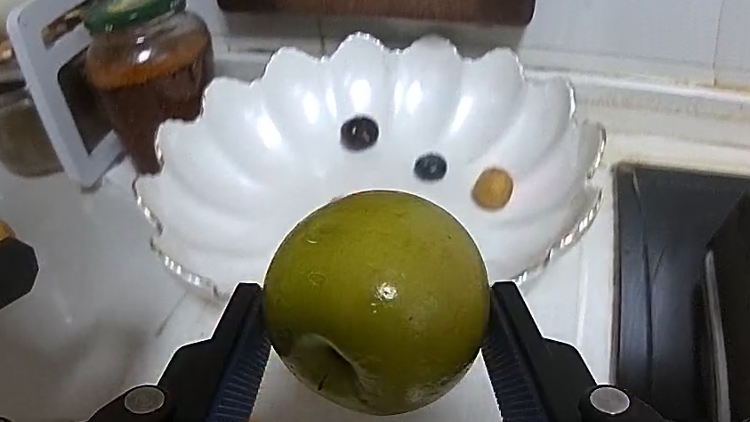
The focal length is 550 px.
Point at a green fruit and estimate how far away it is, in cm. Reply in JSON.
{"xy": [375, 291], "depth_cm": 9.8}
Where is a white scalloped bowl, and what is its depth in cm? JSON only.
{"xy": [261, 158], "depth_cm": 40.9}
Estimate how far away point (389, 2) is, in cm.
40.8
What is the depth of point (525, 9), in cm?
37.4
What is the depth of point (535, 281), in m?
0.310
